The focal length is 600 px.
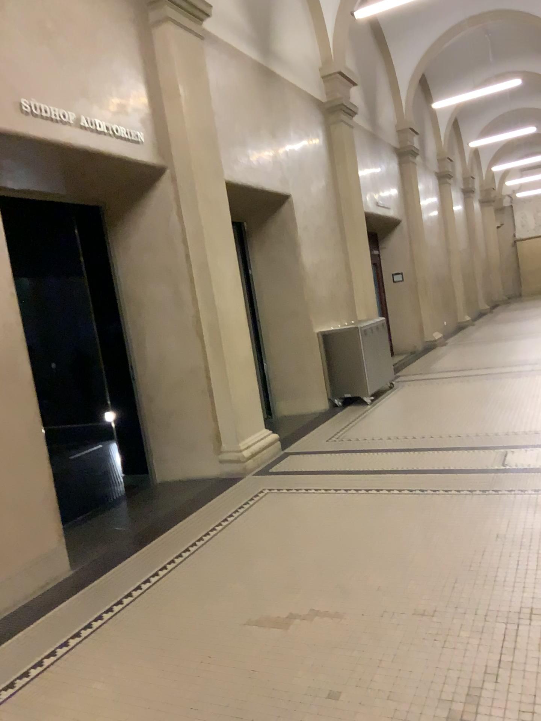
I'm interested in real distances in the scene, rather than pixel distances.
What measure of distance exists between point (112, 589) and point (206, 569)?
52cm

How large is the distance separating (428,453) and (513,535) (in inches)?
63.2

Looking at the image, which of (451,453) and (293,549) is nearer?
(293,549)

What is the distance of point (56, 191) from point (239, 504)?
8.89 ft

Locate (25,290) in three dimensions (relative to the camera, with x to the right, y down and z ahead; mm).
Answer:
(-1788, -459, 4406)

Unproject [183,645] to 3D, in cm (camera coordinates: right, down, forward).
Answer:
(-38, 130, 267)

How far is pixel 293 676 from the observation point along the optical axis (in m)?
2.32

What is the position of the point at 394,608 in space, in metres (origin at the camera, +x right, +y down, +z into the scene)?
(0.56, 1.14, 2.69)

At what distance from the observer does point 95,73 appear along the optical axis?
4.46 meters

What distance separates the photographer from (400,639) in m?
2.45

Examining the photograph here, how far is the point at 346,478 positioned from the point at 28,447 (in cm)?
236

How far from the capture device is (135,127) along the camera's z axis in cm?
485

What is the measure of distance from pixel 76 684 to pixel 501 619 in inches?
70.3

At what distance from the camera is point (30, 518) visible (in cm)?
351

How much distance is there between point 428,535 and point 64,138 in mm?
3431

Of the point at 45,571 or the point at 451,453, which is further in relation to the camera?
the point at 451,453

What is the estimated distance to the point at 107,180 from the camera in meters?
4.81

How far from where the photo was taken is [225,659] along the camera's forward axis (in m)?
2.51

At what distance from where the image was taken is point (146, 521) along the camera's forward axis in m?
4.42

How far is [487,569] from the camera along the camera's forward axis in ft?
9.55

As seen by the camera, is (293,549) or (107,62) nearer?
(293,549)
